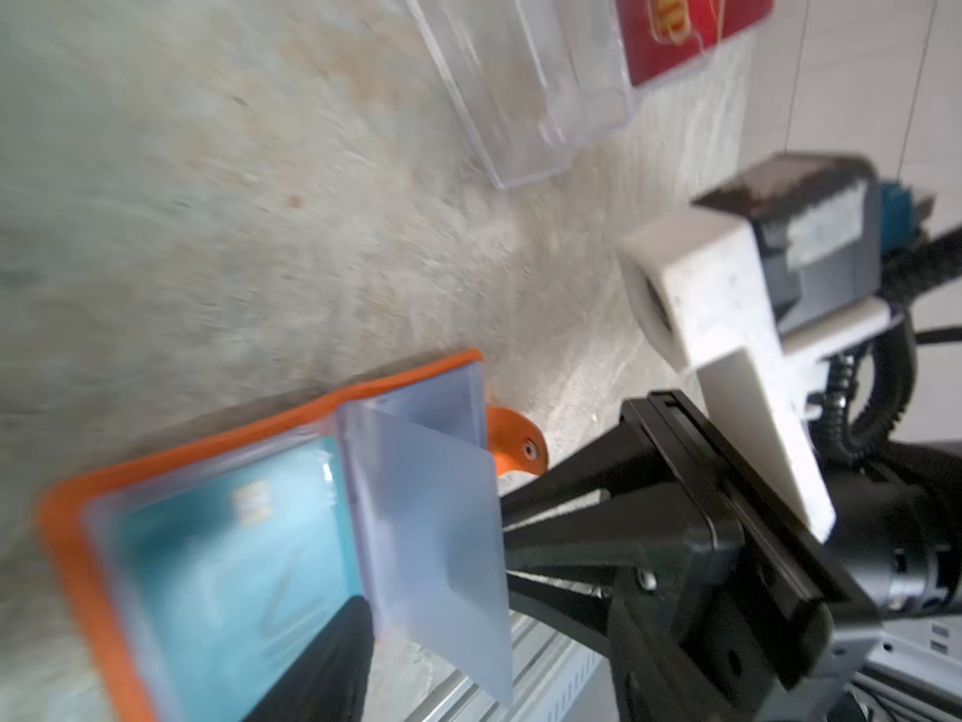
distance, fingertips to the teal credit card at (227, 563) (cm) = 7.5
